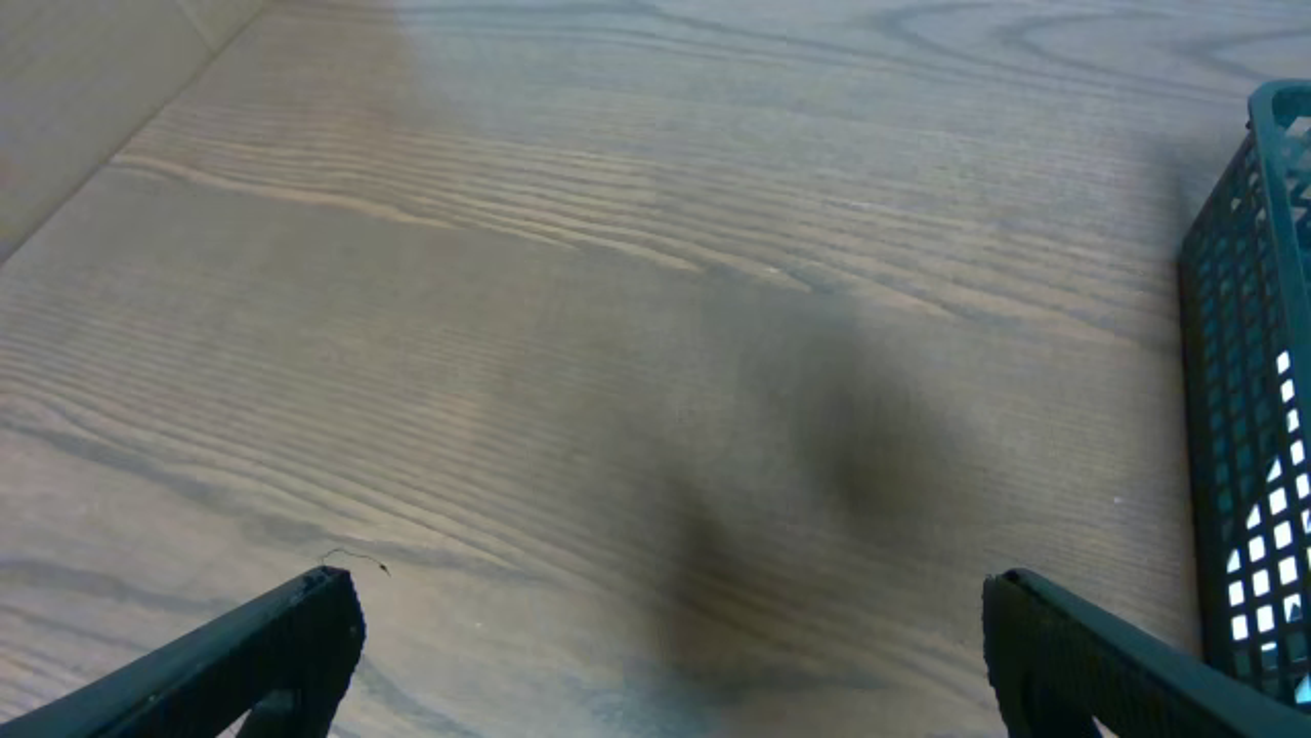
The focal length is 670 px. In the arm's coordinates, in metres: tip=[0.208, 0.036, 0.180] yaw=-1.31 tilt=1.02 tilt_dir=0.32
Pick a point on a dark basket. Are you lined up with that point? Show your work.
Dark basket: pixel (1244, 259)
Where the gripper would land, going straight down: (699, 721)
Offset right in the image ≈ 0.237 m
Offset up in the image ≈ 0.170 m
Image right, in the arm's axes = (cos(yaw), sin(yaw)) = (cos(-1.31), sin(-1.31)) = (0.258, -0.966)
Image up, in the arm's axes = (-sin(yaw), cos(yaw)) = (0.966, 0.258)
Move = offset right × image right + offset up × image up = 0.237 × (0.258, -0.966) + 0.170 × (0.966, 0.258) = (0.225, -0.185) m
Target = tip + move = (0.208, 0.036) + (0.225, -0.185) = (0.433, -0.149) m
Distance to move = √(0.225² + (-0.185)²) = 0.291 m
Lined up (within 0.02 m)? 0.291 ≥ 0.02, so no
